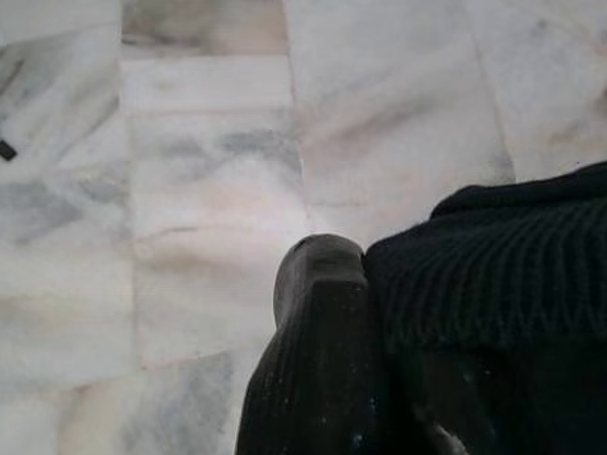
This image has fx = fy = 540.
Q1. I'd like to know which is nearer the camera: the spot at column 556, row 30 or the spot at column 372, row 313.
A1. the spot at column 372, row 313

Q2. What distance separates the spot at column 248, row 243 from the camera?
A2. 796 millimetres

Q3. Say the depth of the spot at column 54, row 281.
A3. 815 millimetres

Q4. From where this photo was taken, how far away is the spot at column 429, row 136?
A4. 831 millimetres

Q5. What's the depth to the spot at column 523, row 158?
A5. 803 millimetres

